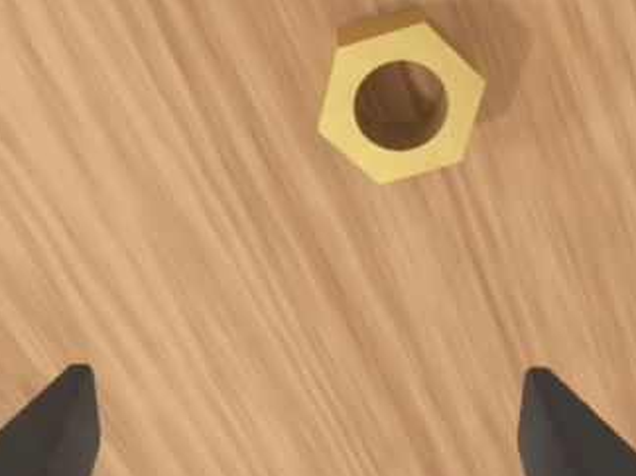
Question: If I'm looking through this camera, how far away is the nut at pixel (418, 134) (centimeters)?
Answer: 25.4 cm

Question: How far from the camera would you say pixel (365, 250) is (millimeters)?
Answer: 283 mm

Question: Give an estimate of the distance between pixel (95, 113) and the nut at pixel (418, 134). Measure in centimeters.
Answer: 9.0 cm

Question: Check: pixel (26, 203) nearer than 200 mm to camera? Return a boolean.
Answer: false

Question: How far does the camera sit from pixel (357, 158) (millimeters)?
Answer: 248 mm

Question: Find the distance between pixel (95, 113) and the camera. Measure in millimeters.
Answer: 265 mm

